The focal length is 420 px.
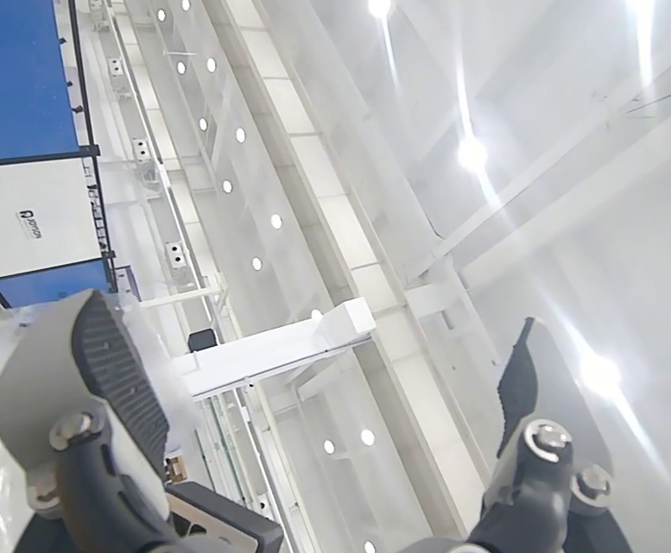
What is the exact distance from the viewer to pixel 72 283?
367.6 cm

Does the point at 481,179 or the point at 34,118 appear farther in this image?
the point at 481,179

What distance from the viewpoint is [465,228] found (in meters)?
6.973

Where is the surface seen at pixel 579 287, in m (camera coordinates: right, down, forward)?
(3.427, 0.161, 5.860)

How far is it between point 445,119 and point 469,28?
1325mm

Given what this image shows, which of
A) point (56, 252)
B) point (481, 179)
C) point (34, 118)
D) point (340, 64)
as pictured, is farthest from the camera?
point (340, 64)

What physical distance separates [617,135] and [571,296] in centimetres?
218.2

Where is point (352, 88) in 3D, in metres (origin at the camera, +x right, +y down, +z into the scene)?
(0.335, -3.664, 8.225)

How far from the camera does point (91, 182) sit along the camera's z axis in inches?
110.49

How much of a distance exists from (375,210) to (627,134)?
4.332m

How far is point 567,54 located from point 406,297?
427.7 cm

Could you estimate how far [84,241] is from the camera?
3275 millimetres

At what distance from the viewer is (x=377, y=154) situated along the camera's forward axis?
8.119 metres

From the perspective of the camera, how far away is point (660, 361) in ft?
17.123

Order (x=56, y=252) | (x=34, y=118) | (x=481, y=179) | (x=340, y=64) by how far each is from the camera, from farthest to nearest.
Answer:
(x=340, y=64)
(x=481, y=179)
(x=56, y=252)
(x=34, y=118)

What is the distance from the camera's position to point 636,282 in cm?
530.1

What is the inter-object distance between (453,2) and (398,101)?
1738 mm

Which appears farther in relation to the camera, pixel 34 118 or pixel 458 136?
pixel 458 136

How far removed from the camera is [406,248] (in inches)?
316.06

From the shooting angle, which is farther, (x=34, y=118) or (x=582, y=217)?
(x=582, y=217)

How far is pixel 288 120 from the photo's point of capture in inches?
348.11

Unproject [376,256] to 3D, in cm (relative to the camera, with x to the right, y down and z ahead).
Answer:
(81.4, -38.9, 828.3)

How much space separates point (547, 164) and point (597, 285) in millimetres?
1806
